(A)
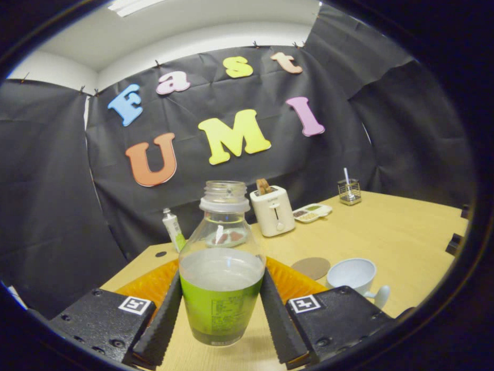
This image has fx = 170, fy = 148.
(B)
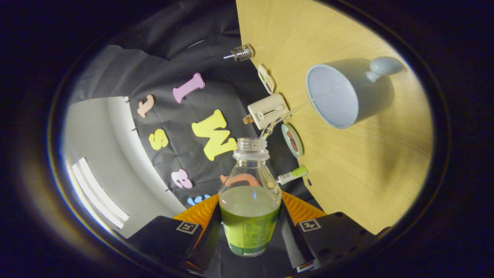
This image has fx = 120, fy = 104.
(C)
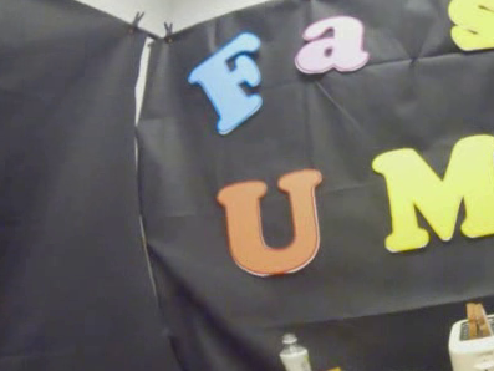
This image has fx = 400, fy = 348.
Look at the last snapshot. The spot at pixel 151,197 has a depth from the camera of 1208 millimetres.
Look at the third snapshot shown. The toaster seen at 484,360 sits 517 millimetres from the camera.
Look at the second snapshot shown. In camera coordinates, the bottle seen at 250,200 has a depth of 98 millimetres.
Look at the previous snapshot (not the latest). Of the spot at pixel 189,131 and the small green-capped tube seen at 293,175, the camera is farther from the spot at pixel 189,131.
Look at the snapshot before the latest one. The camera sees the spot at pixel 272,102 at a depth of 472 millimetres.
